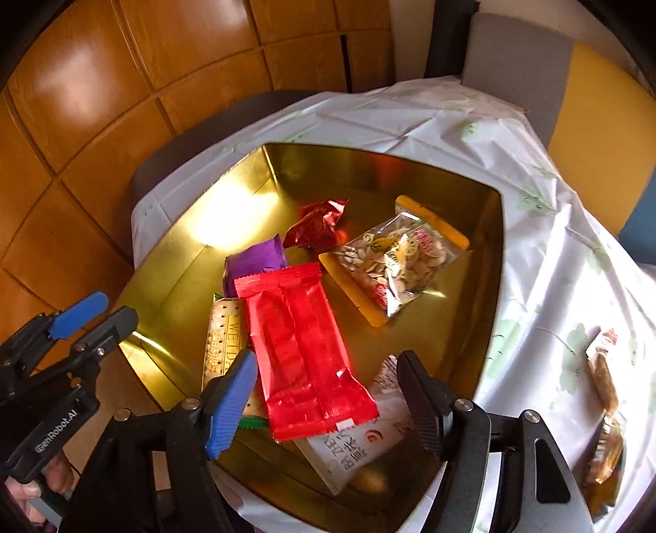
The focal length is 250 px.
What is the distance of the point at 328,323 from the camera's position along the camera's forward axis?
15.3 cm

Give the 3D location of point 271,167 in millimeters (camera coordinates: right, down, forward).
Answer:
(-71, -154, 295)

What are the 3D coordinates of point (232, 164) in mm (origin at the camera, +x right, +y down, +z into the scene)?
(-153, -201, 360)

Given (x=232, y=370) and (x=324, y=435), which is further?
(x=324, y=435)

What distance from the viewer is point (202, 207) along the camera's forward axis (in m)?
0.24

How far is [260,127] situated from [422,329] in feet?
1.57

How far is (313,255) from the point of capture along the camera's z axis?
0.23m

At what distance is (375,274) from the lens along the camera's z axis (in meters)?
0.17

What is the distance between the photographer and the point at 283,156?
276mm

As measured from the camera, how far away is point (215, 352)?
0.495ft

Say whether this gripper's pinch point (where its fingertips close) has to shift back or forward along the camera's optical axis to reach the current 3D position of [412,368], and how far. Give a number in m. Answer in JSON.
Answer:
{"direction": "back", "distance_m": 0.035}

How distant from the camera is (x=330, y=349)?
0.473 ft

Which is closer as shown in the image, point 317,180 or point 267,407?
point 267,407

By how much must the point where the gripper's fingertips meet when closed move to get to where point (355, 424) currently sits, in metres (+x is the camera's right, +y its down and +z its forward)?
(0.016, 0.044, 0.000)

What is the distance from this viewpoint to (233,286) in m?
0.19

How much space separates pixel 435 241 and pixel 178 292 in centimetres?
24.6

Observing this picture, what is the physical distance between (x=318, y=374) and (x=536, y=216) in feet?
0.95

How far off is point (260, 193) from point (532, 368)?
34.4cm

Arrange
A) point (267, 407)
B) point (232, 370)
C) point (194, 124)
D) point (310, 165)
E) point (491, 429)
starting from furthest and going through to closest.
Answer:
point (194, 124), point (310, 165), point (267, 407), point (232, 370), point (491, 429)

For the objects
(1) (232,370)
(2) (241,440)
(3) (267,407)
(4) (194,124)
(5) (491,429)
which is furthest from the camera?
(4) (194,124)

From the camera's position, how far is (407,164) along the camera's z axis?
0.695 feet

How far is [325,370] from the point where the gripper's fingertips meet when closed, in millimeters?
14

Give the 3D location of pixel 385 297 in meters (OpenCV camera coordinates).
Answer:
(0.040, 0.007, 0.166)

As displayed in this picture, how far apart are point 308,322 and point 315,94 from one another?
625 mm

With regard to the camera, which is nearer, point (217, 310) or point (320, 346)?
point (320, 346)

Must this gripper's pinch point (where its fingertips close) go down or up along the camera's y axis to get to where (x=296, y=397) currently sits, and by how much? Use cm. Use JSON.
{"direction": "down", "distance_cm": 2.6}

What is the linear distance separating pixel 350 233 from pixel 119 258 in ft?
2.88
